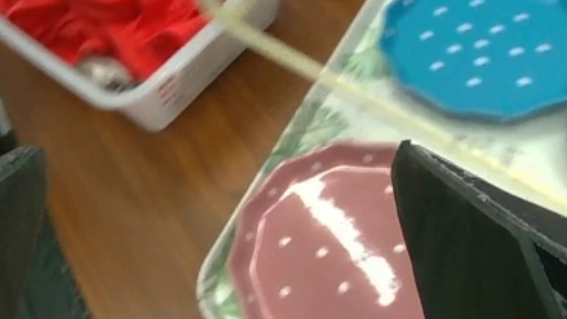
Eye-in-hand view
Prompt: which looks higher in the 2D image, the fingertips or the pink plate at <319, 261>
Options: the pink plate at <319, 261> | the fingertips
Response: the fingertips

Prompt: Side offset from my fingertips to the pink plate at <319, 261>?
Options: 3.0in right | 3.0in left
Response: 3.0in right

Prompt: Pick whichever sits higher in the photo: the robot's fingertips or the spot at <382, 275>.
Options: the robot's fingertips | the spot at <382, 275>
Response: the robot's fingertips

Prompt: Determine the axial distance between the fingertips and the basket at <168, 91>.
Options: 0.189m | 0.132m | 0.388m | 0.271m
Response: 0.271m

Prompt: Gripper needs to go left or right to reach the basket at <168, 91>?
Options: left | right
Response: left

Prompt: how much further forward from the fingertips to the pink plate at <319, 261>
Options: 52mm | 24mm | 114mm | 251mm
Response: 114mm

